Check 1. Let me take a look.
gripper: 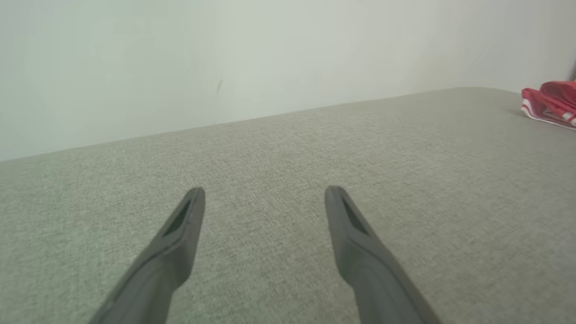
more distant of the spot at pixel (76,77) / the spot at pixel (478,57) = The spot at pixel (478,57).
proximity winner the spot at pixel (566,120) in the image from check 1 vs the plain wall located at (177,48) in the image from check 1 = The spot at pixel (566,120) in the image from check 1.
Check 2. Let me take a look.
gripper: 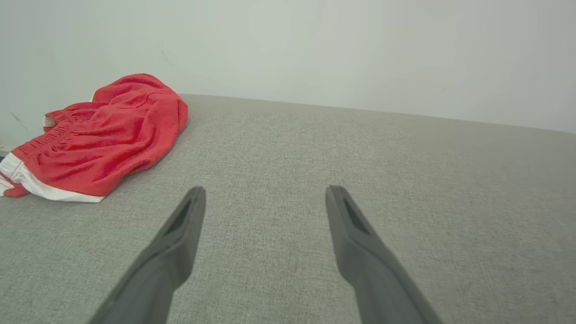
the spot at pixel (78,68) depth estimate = 63.9 centimetres.
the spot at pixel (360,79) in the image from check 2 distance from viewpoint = 62.2 centimetres.
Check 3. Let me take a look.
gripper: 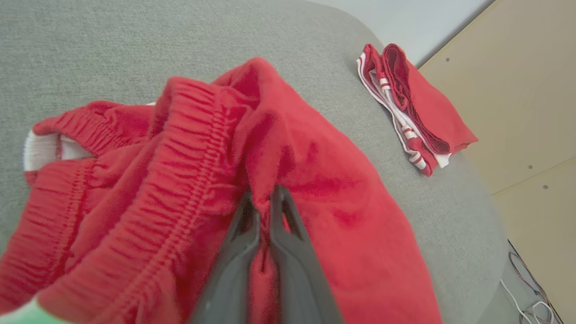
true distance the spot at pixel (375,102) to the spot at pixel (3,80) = 35.0 centimetres.
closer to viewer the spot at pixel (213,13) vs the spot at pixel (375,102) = The spot at pixel (213,13).
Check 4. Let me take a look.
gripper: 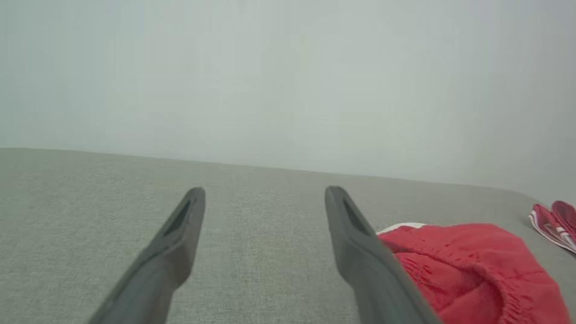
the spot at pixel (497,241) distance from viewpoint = 24.6 centimetres.
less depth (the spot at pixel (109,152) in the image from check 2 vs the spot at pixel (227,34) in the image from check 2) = The spot at pixel (109,152) in the image from check 2.
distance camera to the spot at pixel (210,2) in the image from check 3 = 31.0 centimetres.
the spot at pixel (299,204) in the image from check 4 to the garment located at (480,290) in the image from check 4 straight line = 21.3 centimetres.
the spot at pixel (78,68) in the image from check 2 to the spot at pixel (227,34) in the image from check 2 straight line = 36.2 centimetres.
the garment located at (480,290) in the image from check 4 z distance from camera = 19.7 centimetres.
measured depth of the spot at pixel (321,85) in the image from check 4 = 61.5 centimetres.
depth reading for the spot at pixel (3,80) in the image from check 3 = 14.4 centimetres.
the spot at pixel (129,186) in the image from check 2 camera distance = 25.6 centimetres.
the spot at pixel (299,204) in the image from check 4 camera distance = 37.4 centimetres.
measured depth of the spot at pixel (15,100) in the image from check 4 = 48.6 centimetres.
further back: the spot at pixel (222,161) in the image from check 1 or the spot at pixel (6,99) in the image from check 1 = The spot at pixel (6,99) in the image from check 1.
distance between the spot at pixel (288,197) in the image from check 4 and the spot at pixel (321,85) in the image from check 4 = 31.2 centimetres.
